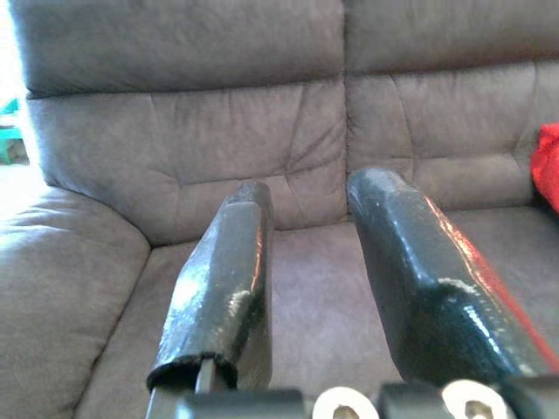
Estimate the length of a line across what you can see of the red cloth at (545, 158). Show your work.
True span ~ 16.6 cm
Edges: (545, 125), (545, 197)
Span in the image = 197 - 125 = 72 px
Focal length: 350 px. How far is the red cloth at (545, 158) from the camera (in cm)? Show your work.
Distance = focal length * true span / span in the image = 350 * 16.6 / 72 = 80.7 cm
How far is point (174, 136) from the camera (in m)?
0.731
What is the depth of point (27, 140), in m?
0.750
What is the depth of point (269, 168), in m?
0.765
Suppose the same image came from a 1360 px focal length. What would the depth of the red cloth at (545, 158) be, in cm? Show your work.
Distance = focal length * true span / span in the image = 1360 * 16.6 / 72 = 313.6 cm
